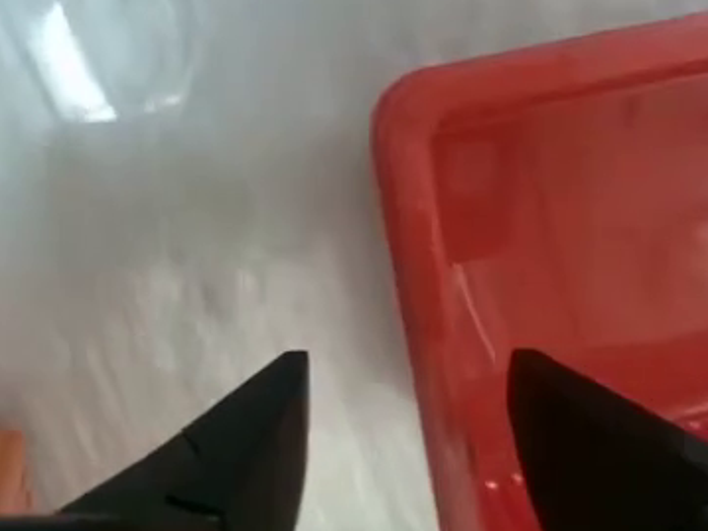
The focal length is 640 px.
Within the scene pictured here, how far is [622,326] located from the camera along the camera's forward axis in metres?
0.178

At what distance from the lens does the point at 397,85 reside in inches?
5.86

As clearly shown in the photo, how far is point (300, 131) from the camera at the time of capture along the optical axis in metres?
0.154

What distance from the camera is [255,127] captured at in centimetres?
15.2

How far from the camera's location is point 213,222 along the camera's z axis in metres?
0.156

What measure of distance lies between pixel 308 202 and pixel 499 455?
3.48 inches

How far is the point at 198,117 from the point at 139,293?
45 millimetres

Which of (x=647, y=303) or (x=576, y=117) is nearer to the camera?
(x=576, y=117)

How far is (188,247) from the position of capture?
15.7cm

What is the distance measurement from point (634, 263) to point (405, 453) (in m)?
0.083

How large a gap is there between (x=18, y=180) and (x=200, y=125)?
43 millimetres

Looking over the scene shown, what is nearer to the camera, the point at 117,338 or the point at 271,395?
the point at 271,395

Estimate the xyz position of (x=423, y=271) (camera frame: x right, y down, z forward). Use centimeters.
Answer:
(1.1, 0.1, 10.6)

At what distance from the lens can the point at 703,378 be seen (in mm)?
186

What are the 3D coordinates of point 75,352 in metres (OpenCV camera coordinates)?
(-0.069, 0.022, 0.160)

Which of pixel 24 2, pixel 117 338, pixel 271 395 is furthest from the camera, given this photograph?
pixel 117 338

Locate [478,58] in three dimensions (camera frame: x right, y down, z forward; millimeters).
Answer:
(30, -50, 155)

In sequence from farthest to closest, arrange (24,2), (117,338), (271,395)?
(117,338), (24,2), (271,395)

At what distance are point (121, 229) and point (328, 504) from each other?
0.096 m

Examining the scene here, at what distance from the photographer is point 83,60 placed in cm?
14.2

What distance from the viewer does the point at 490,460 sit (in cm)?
17.7

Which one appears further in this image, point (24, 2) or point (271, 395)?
point (24, 2)
